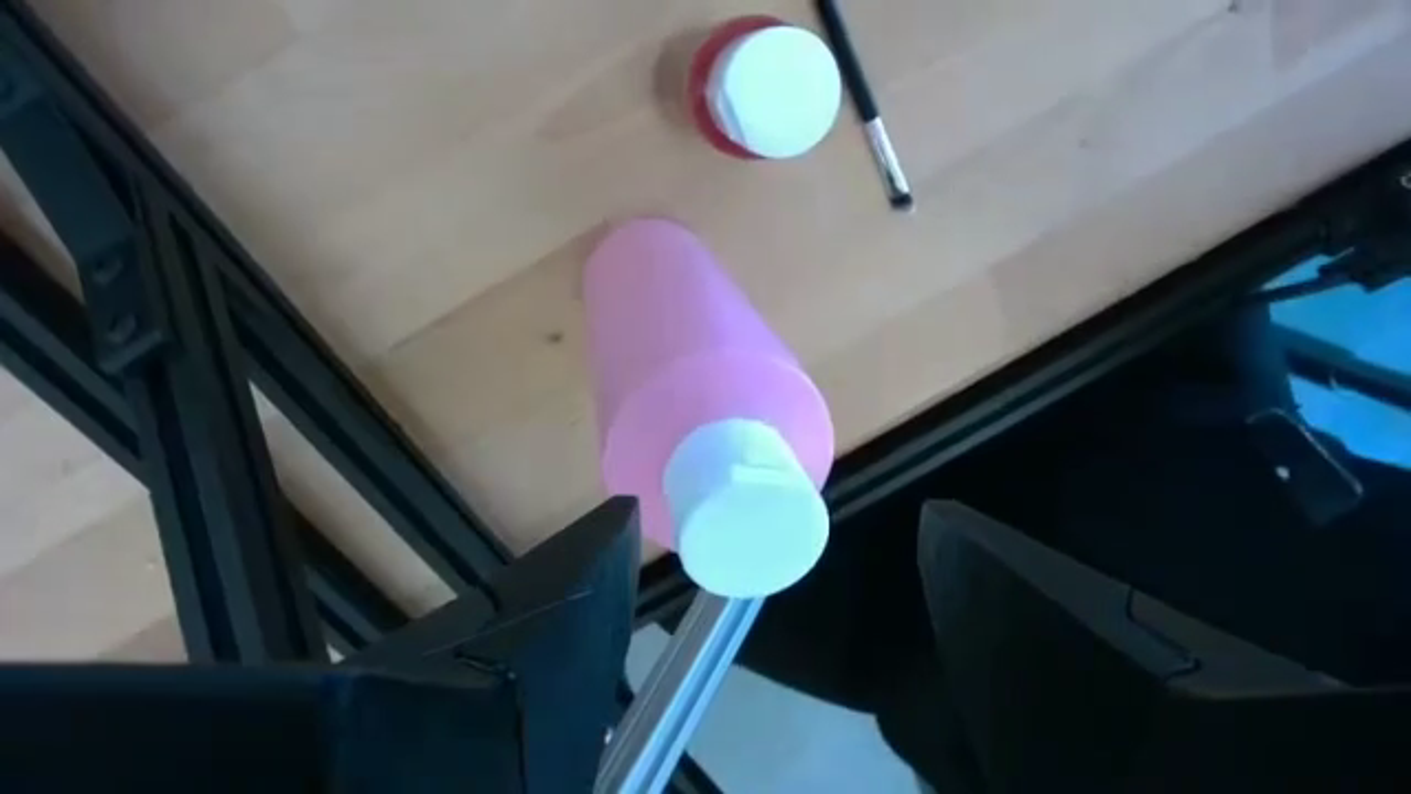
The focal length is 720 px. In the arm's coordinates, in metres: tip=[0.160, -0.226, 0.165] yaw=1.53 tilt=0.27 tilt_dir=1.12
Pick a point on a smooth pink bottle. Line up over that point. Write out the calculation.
Smooth pink bottle: pixel (688, 398)
Going straight down, the gripper lands at: (766, 508)
Gap right in the picture: about -0.006 m
Gap up in the picture: about 0.006 m
Picture right, in the arm's axes = (cos(yaw), sin(yaw)) = (cos(1.53), sin(1.53)) = (0.041, 0.999)
Picture up, in the arm's axes = (-sin(yaw), cos(yaw)) = (-0.999, 0.041)
Move = gap right * picture right + gap up * picture up = -0.006 * (0.041, 0.999) + 0.006 * (-0.999, 0.041) = (-0.006, -0.006) m
Goal = tip + move = (0.160, -0.226) + (-0.006, -0.006) = (0.154, -0.232) m
Length of the move = sqrt((-0.006)^2 + (-0.006)^2) = 0.008 m
Lined up before moving (within 0.02 m)? 0.008 < 0.02, so yes
